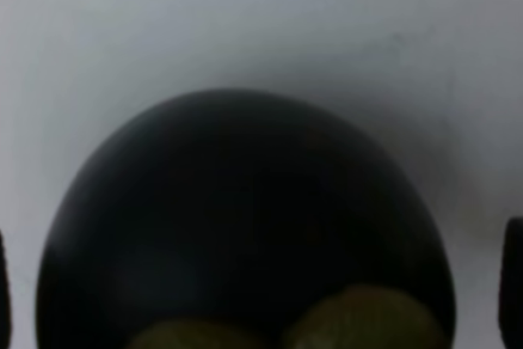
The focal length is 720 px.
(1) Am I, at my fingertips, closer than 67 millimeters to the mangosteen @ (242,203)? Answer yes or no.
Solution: yes
